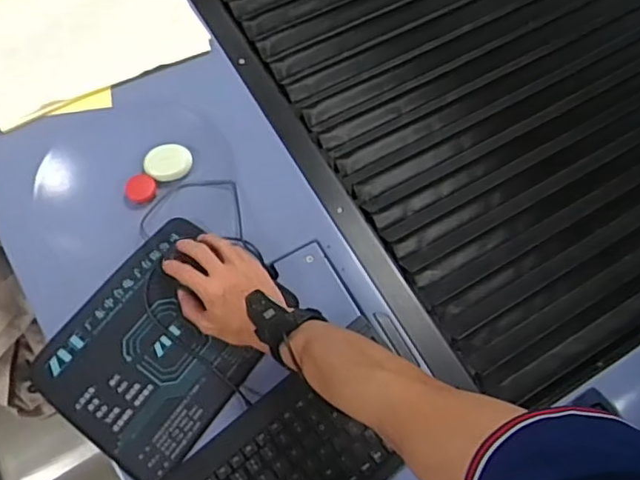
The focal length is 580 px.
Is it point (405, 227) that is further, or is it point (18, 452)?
point (18, 452)

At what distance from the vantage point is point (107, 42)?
2.781 feet

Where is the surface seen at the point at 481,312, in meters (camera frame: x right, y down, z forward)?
(0.196, 0.087, 0.690)

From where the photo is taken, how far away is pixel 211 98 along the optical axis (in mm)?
795

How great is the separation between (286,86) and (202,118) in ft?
0.41

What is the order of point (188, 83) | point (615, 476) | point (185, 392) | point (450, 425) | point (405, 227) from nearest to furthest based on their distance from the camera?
1. point (615, 476)
2. point (450, 425)
3. point (185, 392)
4. point (405, 227)
5. point (188, 83)

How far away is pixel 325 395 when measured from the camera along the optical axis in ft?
1.61

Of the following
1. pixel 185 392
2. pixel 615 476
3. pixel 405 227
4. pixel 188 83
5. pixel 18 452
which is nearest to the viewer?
pixel 615 476

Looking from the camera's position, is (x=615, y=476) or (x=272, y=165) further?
(x=272, y=165)

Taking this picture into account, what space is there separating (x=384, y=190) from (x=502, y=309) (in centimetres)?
21.1

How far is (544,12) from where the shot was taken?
85.5 cm

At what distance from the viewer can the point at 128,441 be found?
63.0 cm

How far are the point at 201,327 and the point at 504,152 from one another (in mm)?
449

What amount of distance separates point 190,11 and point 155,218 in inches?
12.81

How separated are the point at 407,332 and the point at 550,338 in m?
0.19

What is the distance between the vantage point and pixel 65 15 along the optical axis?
0.87 meters

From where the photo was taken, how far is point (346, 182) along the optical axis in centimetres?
75.6

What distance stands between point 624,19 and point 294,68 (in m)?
0.51

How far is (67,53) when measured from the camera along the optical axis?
33.04 inches

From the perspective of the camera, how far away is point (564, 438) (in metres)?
0.30

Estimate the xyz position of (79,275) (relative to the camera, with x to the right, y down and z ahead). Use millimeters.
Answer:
(-290, 42, 714)

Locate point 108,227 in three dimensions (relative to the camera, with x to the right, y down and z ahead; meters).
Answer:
(-0.270, -0.016, 0.752)

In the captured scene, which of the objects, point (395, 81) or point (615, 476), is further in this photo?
point (395, 81)
